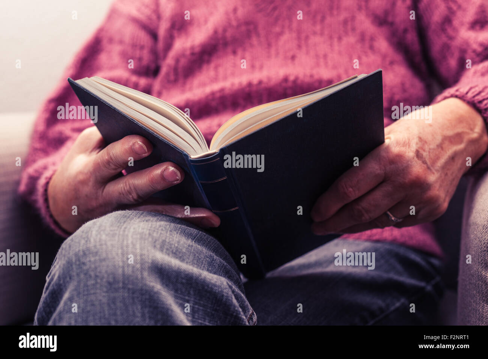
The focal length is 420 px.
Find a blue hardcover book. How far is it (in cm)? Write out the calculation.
Position in the image: (253, 160)
Opposite edges: (107, 143), (377, 145)
Apparent span = sqrt((377 - 107)^2 + (145 - 143)^2) = 270 px
Real span: about 23.8 cm
Distance = focal length * real span / apparent span = 420 * 23.8 / 270 = 37.0 cm
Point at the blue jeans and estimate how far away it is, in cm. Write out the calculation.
Position in the image: (213, 284)
Opposite edges: (49, 272), (442, 289)
Apparent span = sqrt((442 - 49)^2 + (289 - 272)^2) = 393 px
Real span: about 33.0 cm
Distance = focal length * real span / apparent span = 420 * 33.0 / 393 = 35.3 cm
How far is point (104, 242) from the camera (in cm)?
32.3
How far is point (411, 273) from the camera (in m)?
0.52
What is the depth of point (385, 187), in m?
0.42
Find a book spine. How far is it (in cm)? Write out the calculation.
Position in the image: (228, 214)
Opposite edges: (204, 158), (255, 278)
Apparent span = sqrt((255 - 204)^2 + (278 - 158)^2) = 130 px
Real span: about 11.7 cm
Distance = focal length * real span / apparent span = 420 * 11.7 / 130 = 37.8 cm
